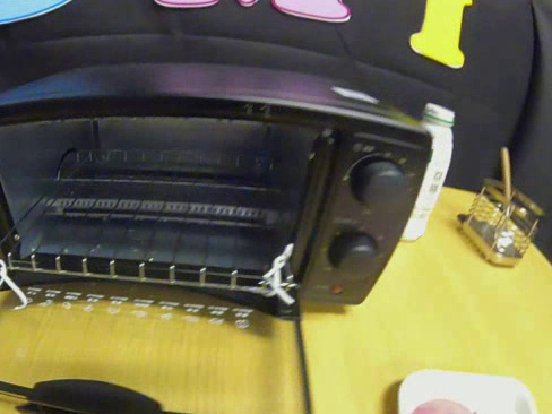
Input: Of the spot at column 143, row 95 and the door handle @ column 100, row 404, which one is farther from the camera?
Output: the spot at column 143, row 95
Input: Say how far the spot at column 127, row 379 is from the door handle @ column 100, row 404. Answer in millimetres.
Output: about 65 mm
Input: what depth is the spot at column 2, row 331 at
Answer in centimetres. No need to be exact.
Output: about 24 cm
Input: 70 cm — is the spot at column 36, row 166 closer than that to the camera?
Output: yes
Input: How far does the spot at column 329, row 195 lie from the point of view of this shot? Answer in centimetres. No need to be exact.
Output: about 26 cm
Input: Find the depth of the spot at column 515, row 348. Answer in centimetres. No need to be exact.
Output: about 32 cm
